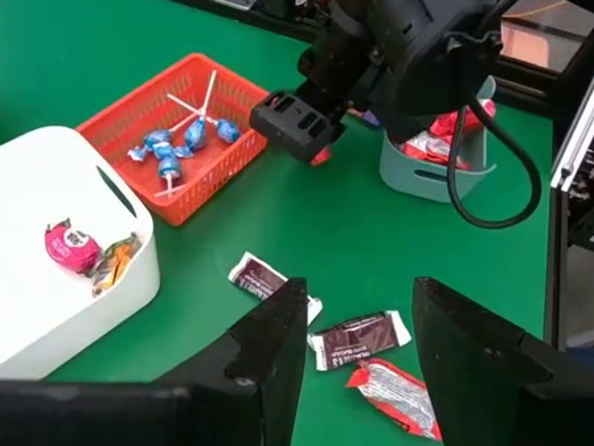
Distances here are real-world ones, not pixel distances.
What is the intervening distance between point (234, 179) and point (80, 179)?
134 mm

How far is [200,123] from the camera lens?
419 millimetres

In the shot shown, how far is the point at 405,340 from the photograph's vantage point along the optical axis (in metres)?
0.329

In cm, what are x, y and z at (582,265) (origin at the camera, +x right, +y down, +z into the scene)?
(89.2, 13.2, 130.9)

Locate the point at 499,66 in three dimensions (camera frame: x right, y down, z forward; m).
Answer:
(0.253, -0.195, 0.528)

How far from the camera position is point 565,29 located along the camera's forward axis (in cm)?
215.0

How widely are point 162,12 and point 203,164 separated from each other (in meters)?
0.268

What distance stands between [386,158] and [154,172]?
217 millimetres

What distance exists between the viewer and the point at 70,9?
0.537 m

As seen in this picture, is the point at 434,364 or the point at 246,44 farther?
the point at 246,44

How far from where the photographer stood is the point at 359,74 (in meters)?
0.317

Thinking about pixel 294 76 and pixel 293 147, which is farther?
pixel 294 76

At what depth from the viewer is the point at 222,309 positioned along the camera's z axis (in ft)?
1.122

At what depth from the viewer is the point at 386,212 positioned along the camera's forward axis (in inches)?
16.06

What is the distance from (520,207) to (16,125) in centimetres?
51.2

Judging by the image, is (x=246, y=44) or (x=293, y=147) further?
(x=246, y=44)

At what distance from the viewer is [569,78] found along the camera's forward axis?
463mm

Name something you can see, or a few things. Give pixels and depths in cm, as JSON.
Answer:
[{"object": "white bin", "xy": [25, 193], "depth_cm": 33.2}]
